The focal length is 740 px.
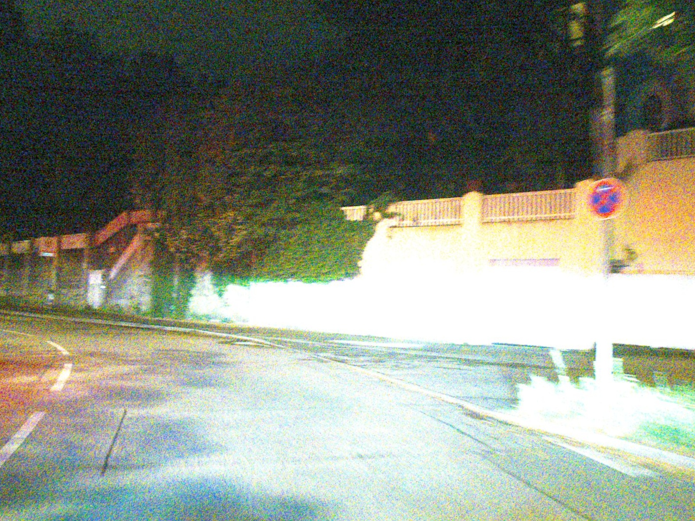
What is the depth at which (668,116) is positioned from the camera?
24.1 metres

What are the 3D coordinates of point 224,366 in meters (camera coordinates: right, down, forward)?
(-2.17, 1.78, 13.20)

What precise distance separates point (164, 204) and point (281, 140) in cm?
663

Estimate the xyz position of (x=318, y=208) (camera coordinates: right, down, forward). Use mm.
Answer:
(-918, -1576, 23679)

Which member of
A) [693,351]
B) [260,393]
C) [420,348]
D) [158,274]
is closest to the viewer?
[260,393]

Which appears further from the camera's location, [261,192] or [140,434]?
[261,192]

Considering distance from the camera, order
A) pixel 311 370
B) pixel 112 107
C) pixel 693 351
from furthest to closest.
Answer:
pixel 112 107
pixel 693 351
pixel 311 370

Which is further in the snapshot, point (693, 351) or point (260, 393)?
point (693, 351)

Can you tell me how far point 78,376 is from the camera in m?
11.2

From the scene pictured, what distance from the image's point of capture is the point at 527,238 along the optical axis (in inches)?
713

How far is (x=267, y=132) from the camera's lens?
24.0m

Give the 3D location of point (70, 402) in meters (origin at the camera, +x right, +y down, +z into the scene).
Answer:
(-3.26, 1.60, 8.89)

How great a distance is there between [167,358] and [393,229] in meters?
8.98

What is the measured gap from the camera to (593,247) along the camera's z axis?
1690cm

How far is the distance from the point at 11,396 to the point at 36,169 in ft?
113

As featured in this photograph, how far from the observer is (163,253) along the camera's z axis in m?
29.7

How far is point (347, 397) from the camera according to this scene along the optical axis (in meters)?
9.63

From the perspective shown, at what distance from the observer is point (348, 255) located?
22.1m

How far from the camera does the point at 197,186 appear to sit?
26.3 metres

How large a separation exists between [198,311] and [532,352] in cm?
1450

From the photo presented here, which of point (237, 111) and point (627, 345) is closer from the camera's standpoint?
point (627, 345)

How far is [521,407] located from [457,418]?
95cm

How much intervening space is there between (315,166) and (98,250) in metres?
16.0
